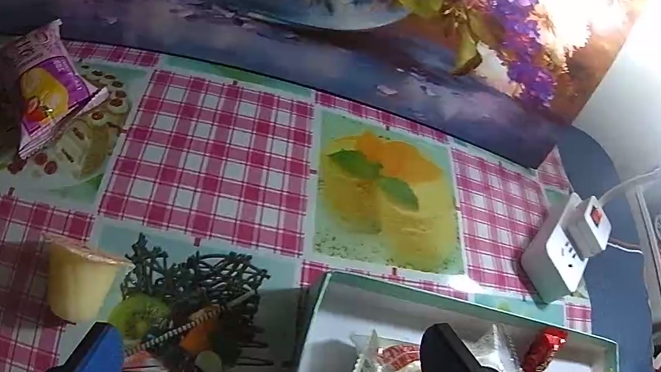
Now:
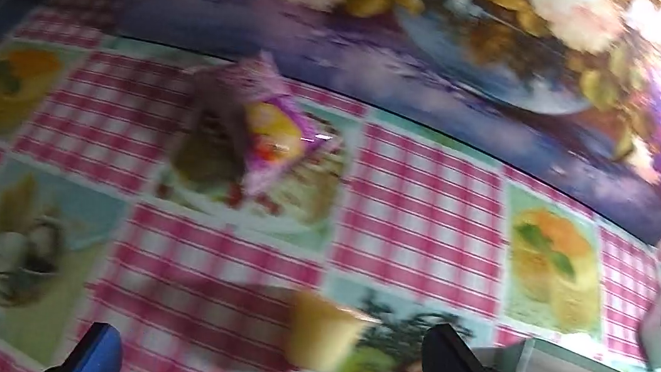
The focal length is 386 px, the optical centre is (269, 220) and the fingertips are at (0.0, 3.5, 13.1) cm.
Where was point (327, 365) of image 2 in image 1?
[88, 314]
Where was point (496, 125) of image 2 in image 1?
[300, 52]
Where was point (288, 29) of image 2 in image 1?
out of view
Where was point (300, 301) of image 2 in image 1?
[51, 252]
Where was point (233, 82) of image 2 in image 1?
[15, 54]
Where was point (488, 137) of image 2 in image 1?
[293, 65]
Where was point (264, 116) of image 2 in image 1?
[33, 81]
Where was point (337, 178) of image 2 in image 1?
[116, 129]
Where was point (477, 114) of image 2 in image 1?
[275, 43]
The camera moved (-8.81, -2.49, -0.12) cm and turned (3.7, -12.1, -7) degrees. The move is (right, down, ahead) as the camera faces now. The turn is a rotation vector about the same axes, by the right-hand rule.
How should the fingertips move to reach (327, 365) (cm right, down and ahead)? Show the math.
Same point in image 1: (88, 314)
Lens distortion: too large to triangulate
Depth ≈ 18.4 cm
Right of the camera ≈ 3.0 cm
Down from the camera ≈ 7.3 cm
From the fingertips = (right, down, depth) - fingertips = (3.0, 7.3, 18.4) - (0.0, 3.5, 13.1) = (3.0, 3.8, 5.3) cm
Is that point where the fingertips would close? no
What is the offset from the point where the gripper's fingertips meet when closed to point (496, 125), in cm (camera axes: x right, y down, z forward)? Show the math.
Same point in image 1: (300, 52)
Lens distortion: too large to triangulate
Depth ≈ 26.1 cm
Right of the camera ≈ 18.0 cm
Down from the camera ≈ -7.5 cm
From the fingertips = (right, down, depth) - fingertips = (18.0, -7.5, 26.1) - (0.0, 3.5, 13.1) = (18.0, -11.0, 13.0) cm
Is that point where the fingertips would close? no
